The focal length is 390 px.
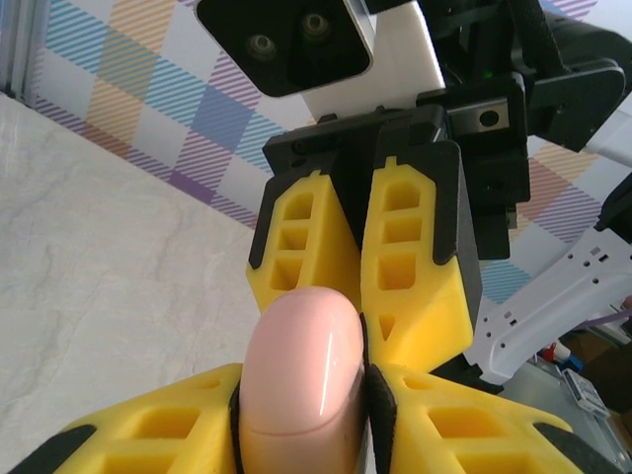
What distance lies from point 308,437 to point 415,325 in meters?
0.040

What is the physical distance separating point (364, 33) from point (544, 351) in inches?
39.25

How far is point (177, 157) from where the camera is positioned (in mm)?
717

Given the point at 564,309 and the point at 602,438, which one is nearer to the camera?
the point at 564,309

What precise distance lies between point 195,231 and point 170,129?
218 mm

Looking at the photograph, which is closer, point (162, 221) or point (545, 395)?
point (162, 221)

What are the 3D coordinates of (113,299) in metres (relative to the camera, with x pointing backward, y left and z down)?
(-0.438, 0.224, 0.070)

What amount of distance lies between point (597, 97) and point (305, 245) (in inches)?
6.93

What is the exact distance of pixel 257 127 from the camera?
2.206 feet

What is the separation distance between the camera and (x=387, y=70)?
13.5 cm

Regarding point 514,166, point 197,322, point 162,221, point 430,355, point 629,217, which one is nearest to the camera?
point 430,355

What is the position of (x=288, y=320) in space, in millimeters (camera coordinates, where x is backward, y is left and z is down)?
(-73, 4, 15)

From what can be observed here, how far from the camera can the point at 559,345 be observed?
0.906 meters

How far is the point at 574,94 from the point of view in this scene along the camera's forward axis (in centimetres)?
19.0

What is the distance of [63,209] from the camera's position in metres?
0.499

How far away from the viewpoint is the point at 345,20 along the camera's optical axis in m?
0.107

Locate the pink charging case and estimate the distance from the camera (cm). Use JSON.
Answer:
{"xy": [296, 346], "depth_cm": 6.9}

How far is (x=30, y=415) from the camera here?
317 mm
